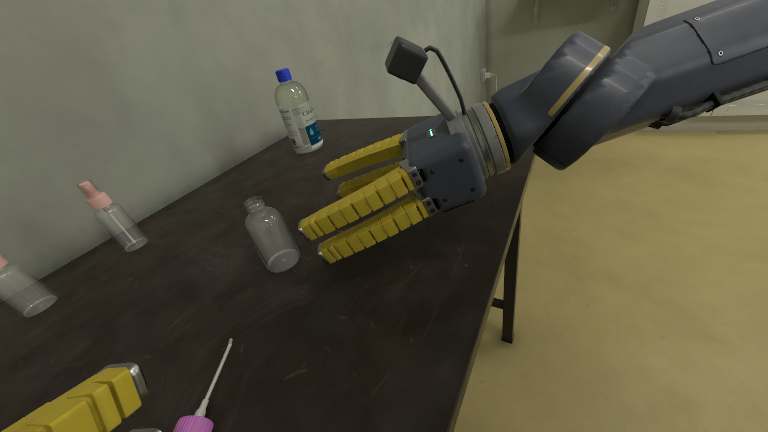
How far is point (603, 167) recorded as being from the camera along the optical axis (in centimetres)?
164.4

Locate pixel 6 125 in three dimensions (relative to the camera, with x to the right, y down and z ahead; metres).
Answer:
(-0.504, -0.121, 0.405)

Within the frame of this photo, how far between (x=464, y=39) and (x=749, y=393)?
1979 millimetres

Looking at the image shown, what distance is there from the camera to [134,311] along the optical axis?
34.6cm

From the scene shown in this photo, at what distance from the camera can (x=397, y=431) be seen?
0.646ft

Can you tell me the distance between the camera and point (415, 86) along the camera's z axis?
1415mm

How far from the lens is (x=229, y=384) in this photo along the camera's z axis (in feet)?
0.81

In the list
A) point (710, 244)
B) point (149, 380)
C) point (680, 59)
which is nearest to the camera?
point (680, 59)

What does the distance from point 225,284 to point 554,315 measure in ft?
3.36

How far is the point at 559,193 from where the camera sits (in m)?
1.53

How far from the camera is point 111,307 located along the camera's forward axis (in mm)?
360

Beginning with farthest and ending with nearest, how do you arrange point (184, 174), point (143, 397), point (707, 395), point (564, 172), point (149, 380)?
point (564, 172) → point (707, 395) → point (184, 174) → point (149, 380) → point (143, 397)

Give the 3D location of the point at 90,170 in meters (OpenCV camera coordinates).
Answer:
(-0.467, -0.072, 0.482)

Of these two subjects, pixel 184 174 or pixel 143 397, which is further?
pixel 184 174

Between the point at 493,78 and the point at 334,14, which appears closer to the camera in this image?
the point at 334,14

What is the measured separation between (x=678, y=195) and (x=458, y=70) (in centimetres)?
129.5

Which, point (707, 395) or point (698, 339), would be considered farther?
point (698, 339)

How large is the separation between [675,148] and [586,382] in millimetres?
1563

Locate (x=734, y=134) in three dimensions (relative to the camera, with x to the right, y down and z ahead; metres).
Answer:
(1.910, -0.444, 1.653)

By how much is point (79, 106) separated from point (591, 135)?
26.28 inches

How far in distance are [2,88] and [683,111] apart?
29.80 inches

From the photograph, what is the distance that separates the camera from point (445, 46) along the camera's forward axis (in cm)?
166.3

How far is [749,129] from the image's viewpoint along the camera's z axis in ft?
5.43
